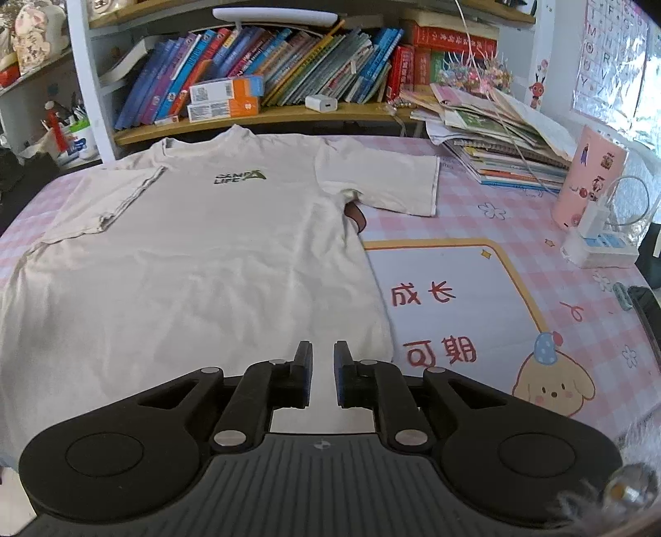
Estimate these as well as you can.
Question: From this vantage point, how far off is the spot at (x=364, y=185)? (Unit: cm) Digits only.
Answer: 40.0

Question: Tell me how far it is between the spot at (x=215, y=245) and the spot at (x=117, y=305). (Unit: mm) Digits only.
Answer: 122

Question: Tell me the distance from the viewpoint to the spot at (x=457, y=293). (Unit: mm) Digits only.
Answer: 271

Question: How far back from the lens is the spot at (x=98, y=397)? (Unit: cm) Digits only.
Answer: 18.9

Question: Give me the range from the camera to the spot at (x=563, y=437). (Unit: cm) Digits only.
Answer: 4.4

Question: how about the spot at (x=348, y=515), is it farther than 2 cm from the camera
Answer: Yes.

